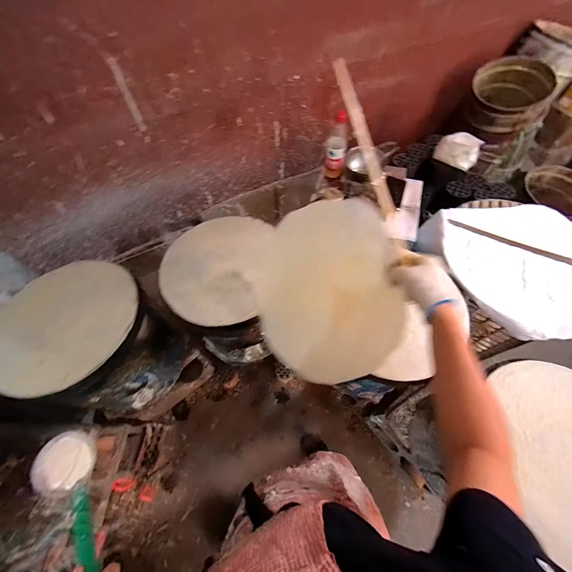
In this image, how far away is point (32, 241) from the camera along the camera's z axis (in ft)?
2.987

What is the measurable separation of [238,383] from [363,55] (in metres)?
1.484

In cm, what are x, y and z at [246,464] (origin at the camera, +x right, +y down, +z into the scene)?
(-18.6, 83.2, 121.9)

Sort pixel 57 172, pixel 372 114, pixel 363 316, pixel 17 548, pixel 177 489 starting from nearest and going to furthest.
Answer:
pixel 363 316 → pixel 17 548 → pixel 57 172 → pixel 177 489 → pixel 372 114

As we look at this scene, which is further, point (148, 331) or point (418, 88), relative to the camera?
point (418, 88)

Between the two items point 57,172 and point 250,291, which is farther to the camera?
point 57,172

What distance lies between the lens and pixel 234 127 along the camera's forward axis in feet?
3.052

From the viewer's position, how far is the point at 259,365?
4.547 feet

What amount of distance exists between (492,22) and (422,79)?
27.4cm

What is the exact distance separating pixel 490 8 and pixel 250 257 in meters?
1.319

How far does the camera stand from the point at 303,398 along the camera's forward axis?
51.93 inches

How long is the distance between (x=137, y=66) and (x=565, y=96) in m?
2.142

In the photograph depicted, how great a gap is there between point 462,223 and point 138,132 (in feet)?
3.422

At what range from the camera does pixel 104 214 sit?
0.979 m

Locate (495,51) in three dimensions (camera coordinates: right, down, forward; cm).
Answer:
(91.9, -103.0, 115.0)

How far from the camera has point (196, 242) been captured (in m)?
0.802

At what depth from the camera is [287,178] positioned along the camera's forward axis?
4.045 ft

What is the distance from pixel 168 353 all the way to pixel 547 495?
994mm

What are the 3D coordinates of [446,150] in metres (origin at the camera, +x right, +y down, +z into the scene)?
(0.605, -0.509, 0.983)

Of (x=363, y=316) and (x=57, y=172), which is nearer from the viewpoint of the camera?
(x=363, y=316)

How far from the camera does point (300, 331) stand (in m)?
0.586

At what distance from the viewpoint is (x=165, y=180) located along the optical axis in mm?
960

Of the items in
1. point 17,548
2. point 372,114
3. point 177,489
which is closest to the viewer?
point 17,548
